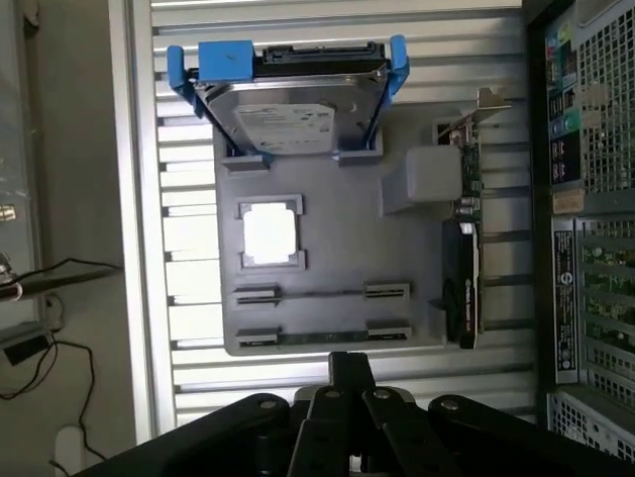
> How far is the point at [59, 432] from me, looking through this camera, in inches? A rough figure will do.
That's 49 in.
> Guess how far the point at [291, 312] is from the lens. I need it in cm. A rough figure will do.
34 cm, roughly.
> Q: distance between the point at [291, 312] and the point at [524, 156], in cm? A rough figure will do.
They're about 25 cm apart.
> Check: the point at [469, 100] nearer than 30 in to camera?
yes
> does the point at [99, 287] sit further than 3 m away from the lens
no
